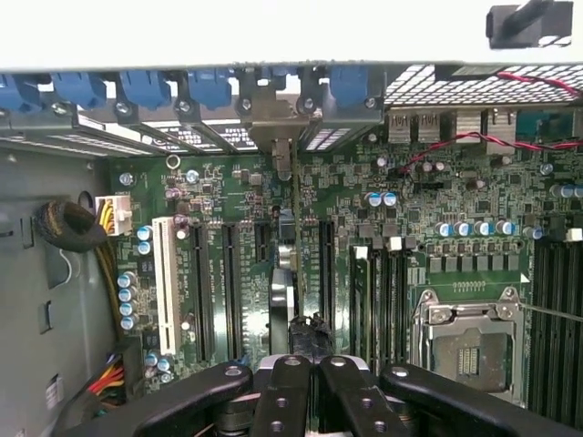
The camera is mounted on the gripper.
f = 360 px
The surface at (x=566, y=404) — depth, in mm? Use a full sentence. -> The surface at (x=566, y=404) appears at a camera distance of 245mm.
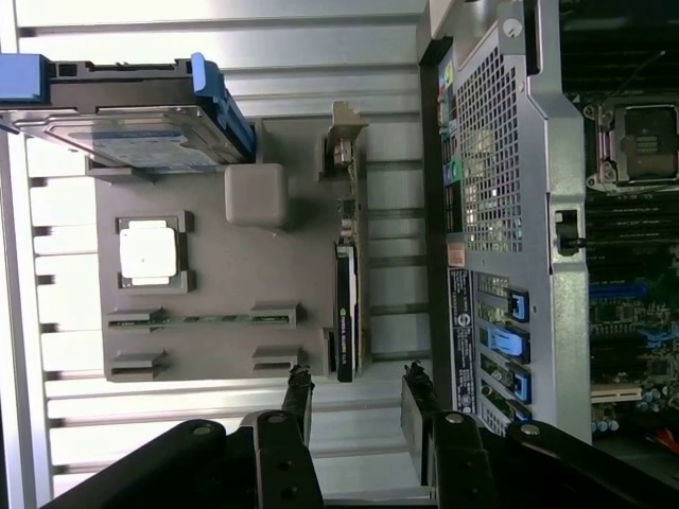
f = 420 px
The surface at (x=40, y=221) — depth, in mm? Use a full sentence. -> The surface at (x=40, y=221) appears at a camera distance of 340mm.
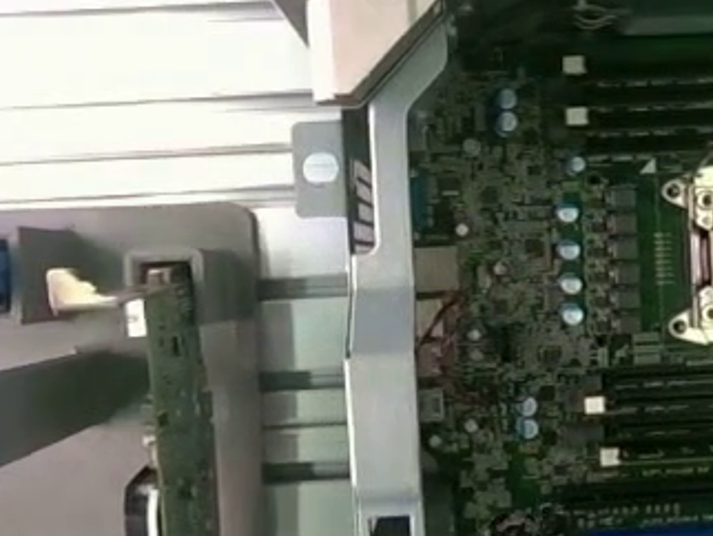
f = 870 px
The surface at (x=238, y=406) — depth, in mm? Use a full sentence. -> The surface at (x=238, y=406) appears at a camera distance of 384mm.
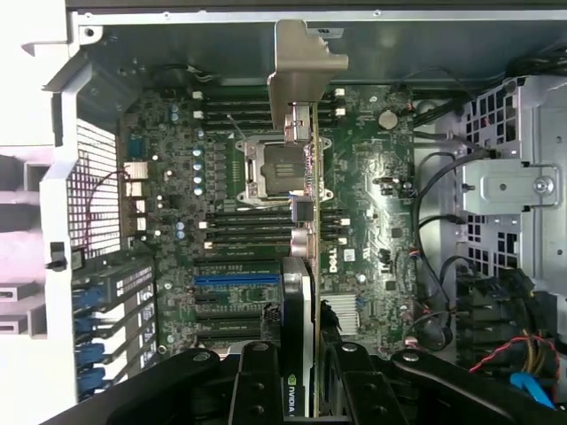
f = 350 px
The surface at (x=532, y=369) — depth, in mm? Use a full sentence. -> The surface at (x=532, y=369) appears at a camera distance of 303mm.
